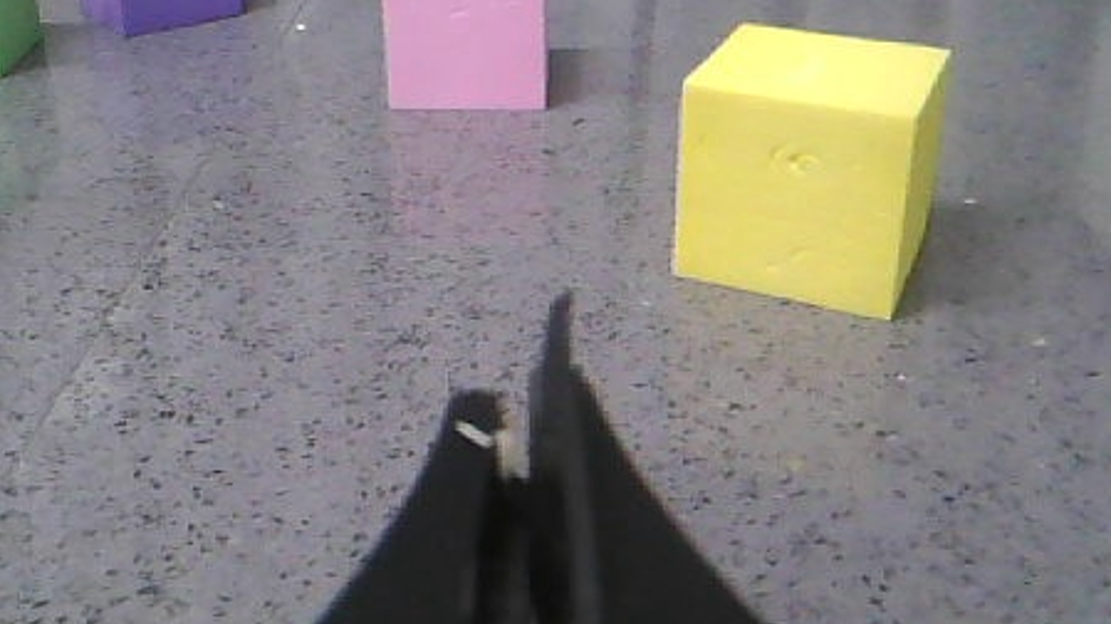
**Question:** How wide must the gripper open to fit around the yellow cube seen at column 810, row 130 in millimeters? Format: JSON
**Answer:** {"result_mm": 68}

